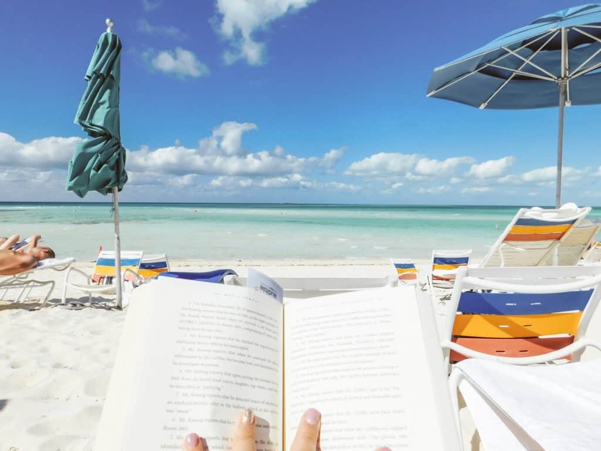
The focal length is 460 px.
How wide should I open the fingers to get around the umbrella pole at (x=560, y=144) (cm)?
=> around 4 cm
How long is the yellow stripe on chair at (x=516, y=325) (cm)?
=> around 49 cm
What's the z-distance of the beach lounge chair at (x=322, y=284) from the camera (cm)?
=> around 166 cm
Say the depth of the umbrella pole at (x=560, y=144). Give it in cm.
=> around 407 cm
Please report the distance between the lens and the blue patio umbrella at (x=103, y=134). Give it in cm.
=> around 384 cm
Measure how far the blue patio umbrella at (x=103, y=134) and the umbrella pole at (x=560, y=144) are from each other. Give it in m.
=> around 3.94 m
